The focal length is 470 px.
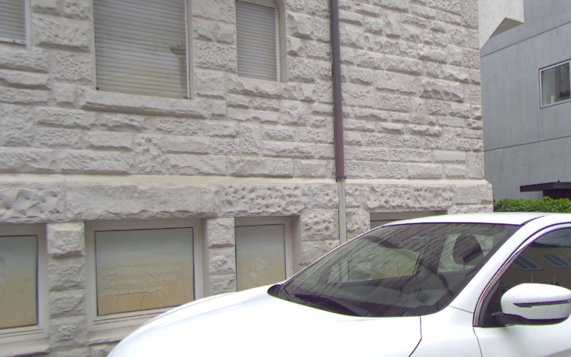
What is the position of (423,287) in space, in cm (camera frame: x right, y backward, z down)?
(110, -355, 82)

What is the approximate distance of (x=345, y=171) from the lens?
20.1 ft

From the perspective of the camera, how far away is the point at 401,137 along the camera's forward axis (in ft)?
21.6

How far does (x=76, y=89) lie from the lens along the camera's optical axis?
4.84 metres

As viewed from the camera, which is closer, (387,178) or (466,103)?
(387,178)

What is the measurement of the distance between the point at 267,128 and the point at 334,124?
3.05 ft

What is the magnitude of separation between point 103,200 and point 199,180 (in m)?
0.99

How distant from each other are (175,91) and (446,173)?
4.01m

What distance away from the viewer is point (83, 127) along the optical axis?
4860 millimetres

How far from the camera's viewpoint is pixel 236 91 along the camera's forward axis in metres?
5.58

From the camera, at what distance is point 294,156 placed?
5.84 meters

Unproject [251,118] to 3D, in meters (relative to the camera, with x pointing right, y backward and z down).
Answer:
(-0.38, -5.63, -0.68)

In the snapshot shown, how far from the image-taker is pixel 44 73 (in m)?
4.80

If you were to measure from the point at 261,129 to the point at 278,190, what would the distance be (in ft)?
2.37

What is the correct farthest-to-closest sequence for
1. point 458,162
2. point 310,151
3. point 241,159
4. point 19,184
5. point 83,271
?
point 458,162, point 310,151, point 241,159, point 83,271, point 19,184

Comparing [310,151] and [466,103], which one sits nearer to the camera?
[310,151]

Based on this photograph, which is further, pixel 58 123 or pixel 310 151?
pixel 310 151

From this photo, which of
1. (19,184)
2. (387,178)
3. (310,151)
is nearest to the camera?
(19,184)

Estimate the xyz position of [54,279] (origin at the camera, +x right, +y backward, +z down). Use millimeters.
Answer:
(-2142, -4549, 922)

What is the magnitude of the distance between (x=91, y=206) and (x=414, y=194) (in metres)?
4.09

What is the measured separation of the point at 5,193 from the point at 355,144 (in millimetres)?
3909

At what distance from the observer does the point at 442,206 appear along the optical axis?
672 cm

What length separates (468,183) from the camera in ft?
22.9
